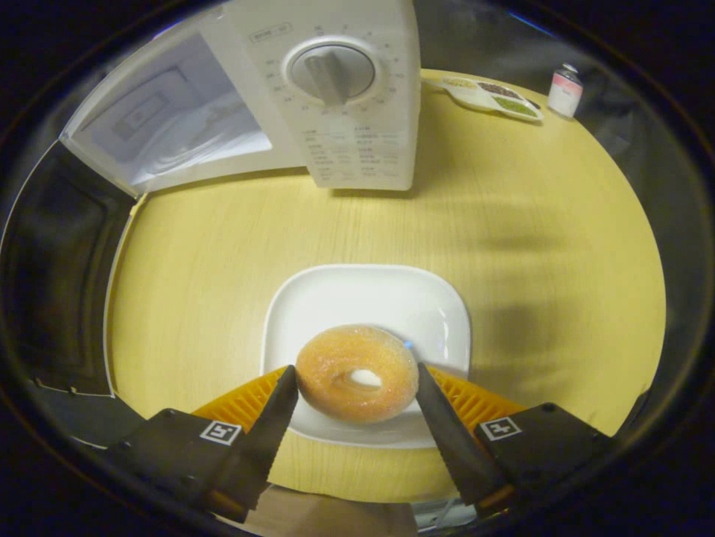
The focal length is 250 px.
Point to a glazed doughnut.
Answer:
[357, 374]

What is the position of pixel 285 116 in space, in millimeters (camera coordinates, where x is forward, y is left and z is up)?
(117, 44, 108)

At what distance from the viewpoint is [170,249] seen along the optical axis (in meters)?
0.226

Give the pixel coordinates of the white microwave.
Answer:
[342, 89]

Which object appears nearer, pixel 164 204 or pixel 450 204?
pixel 450 204

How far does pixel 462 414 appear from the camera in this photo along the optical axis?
0.081m

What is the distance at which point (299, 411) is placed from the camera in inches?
5.96

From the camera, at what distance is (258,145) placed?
192 mm

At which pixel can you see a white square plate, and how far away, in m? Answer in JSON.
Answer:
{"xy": [366, 295], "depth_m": 0.175}

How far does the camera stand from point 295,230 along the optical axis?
0.678 feet

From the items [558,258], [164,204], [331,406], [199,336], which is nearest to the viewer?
[331,406]

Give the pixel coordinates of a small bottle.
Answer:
[564,80]

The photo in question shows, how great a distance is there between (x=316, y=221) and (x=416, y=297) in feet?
0.373

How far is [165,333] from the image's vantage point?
19.0 centimetres

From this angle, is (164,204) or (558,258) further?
(164,204)

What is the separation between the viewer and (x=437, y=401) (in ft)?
0.325

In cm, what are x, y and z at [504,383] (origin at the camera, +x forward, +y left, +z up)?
(13.8, -11.3, -9.9)

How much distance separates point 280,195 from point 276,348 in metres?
0.164

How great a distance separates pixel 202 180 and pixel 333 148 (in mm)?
226

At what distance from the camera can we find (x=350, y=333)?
137 millimetres

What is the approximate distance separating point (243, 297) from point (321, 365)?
106 mm
